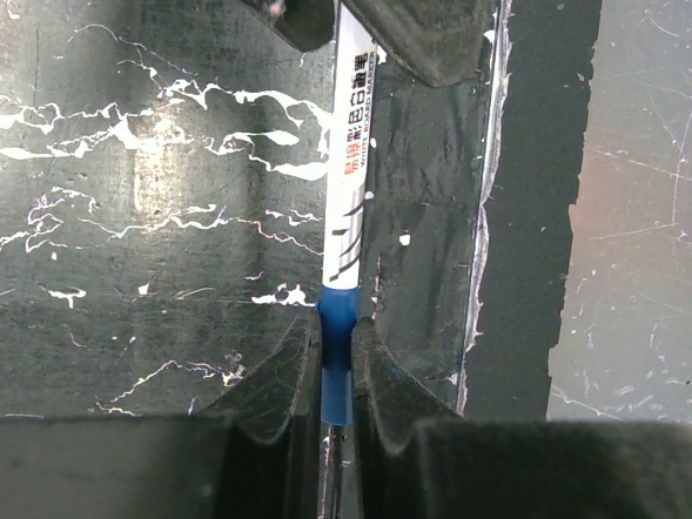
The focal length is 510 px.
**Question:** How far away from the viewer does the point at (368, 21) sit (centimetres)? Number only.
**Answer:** 8.9

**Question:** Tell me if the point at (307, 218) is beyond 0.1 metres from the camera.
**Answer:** Yes

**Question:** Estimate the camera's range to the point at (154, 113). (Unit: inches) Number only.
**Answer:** 9.2

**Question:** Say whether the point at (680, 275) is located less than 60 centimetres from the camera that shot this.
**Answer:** Yes

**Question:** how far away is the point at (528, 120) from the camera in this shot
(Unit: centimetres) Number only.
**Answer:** 26.6

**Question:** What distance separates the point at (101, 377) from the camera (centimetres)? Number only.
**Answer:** 24.8

